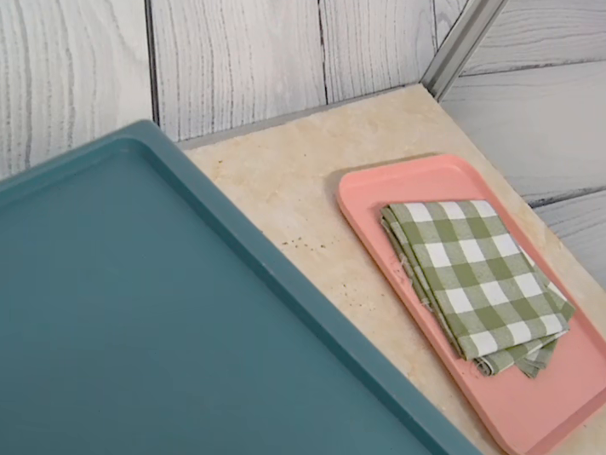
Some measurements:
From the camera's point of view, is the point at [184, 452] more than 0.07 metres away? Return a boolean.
true
